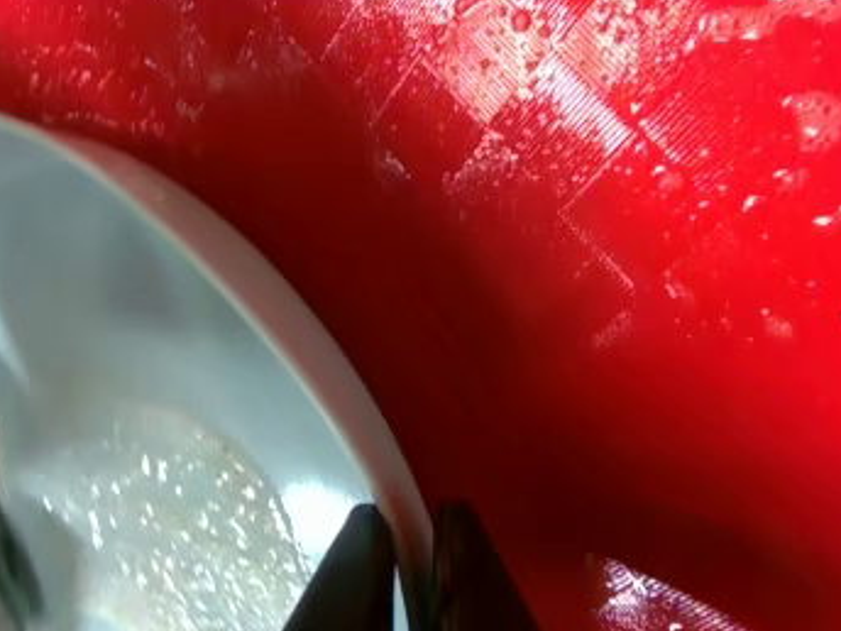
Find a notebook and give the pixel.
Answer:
Not in frame
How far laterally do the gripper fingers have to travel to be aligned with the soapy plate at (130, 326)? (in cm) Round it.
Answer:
5 left
